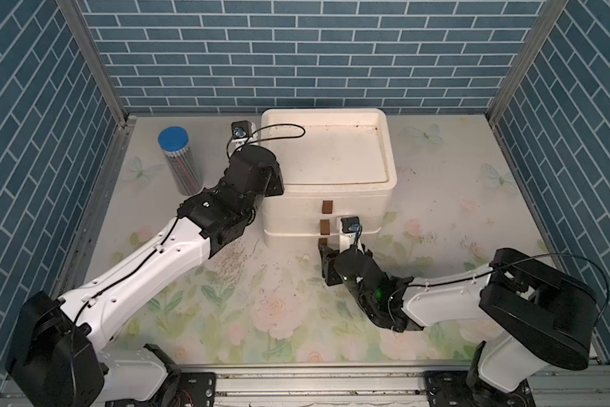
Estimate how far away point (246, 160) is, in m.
0.573
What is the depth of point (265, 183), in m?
0.608
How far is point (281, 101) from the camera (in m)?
1.238
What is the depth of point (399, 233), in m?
0.981
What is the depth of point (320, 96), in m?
1.220
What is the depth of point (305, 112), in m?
0.855
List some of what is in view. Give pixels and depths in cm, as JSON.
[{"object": "blue-lid clear straw canister", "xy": [174, 140], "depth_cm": 90.3}]
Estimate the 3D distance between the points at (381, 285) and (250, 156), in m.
0.337
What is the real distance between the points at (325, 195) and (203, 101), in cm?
63.8
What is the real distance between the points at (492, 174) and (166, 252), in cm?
94.6
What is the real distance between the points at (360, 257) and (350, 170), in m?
0.183
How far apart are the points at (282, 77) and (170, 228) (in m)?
0.724
